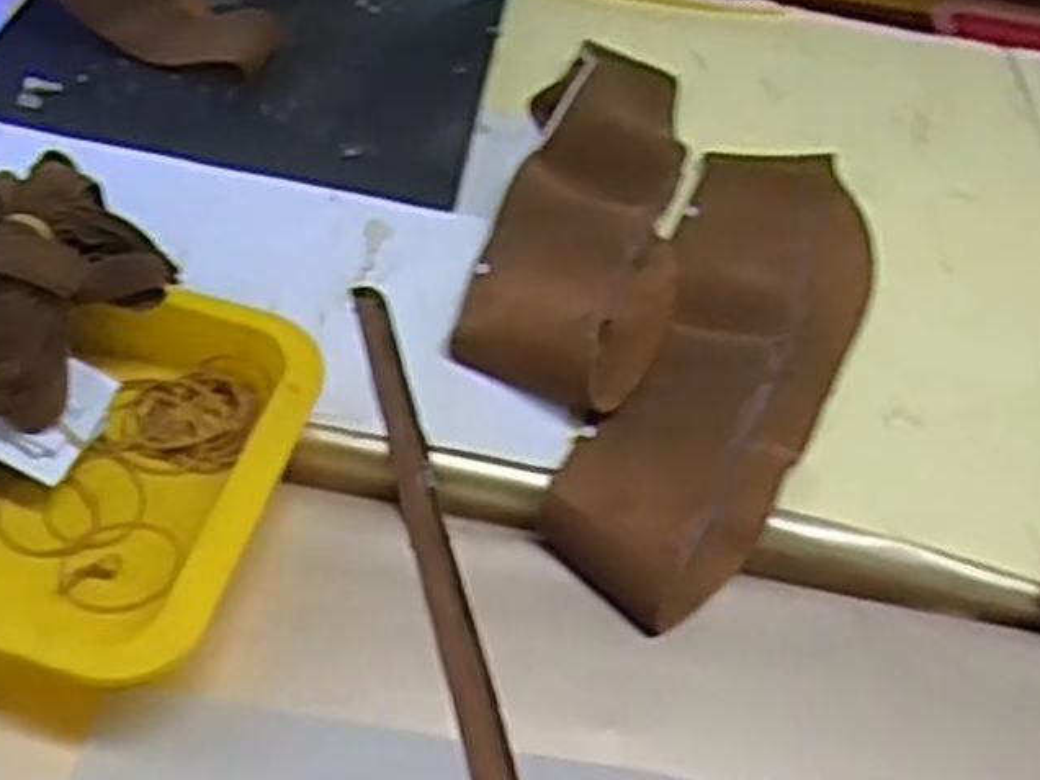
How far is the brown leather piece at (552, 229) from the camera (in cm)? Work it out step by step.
Edge pixels: (634, 57), (510, 386)
Actual span: about 19.4 cm
Span in pixels = sqrt((634 - 510)^2 + (386 - 57)^2) = 352 px
Focal length: about 1280 px
Distance from the camera = focal length * actual span / span in pixels = 1280 * 19.4 / 352 = 70.5 cm
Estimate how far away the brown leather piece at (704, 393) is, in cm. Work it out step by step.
Edge pixels: (832, 157), (616, 608)
Actual span: about 25.3 cm
Span in pixels = sqrt((832 - 616)^2 + (608 - 157)^2) = 500 px
Distance from the camera = focal length * actual span / span in pixels = 1280 * 25.3 / 500 = 64.8 cm
